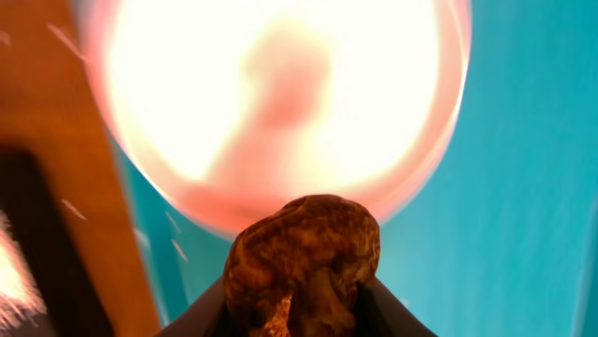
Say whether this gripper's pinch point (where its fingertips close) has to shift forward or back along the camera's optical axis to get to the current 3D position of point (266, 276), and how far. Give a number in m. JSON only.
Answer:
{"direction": "back", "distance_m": 0.028}

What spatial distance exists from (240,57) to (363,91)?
0.069 meters

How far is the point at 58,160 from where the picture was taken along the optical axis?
7.55 inches

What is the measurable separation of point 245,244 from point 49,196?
0.647 ft

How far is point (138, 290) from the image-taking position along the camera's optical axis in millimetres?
217

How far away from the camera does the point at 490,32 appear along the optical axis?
16.0cm

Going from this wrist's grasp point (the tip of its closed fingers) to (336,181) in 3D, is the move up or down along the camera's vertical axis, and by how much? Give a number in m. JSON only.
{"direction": "up", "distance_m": 0.027}

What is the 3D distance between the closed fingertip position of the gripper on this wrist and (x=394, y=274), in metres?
0.130

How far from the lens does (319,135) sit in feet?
0.572

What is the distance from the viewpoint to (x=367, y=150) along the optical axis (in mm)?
175

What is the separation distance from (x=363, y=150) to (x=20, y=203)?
0.226 meters

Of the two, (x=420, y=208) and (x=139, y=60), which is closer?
(x=139, y=60)

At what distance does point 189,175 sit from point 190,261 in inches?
2.48

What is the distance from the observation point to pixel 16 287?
215mm

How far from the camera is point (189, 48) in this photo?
0.164 m

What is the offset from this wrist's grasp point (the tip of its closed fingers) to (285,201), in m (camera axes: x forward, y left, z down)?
(0.090, 0.008, -0.014)

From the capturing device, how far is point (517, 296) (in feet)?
0.668

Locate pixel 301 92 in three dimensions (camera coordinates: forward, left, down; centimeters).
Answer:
(16.8, -0.1, -4.3)

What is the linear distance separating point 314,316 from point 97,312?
8.95 inches

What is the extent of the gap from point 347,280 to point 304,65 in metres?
0.124

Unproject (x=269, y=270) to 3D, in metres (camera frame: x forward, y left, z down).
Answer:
(0.068, 0.007, 0.022)

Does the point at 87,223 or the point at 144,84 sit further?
the point at 87,223

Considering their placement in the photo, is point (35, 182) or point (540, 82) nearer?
point (540, 82)

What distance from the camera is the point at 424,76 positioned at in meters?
0.164

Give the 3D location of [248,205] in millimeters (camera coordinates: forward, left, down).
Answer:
(189, 32, 22)
